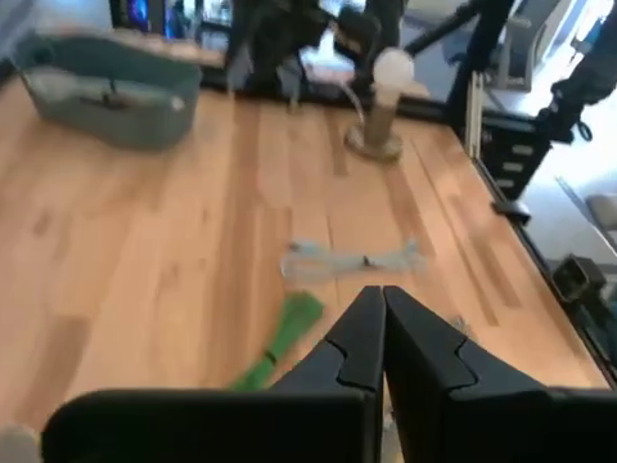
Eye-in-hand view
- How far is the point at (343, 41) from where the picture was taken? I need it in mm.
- roughly 380 mm
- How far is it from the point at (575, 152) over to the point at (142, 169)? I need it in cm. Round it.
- roughly 315 cm
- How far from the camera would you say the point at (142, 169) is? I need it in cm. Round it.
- roughly 54 cm
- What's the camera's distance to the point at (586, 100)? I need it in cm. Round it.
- roughly 76 cm
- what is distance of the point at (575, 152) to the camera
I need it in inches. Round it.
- roughly 111 in
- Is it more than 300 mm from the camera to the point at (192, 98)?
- yes
